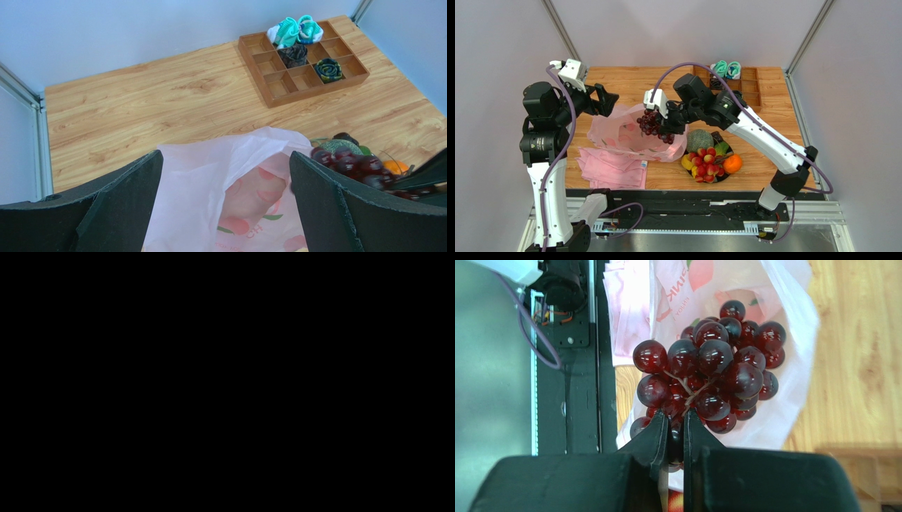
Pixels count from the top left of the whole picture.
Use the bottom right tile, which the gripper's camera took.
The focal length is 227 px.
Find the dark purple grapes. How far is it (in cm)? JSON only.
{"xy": [712, 365], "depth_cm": 12.2}
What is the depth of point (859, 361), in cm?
48.9
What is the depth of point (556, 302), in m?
0.384
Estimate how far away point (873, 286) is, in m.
0.502
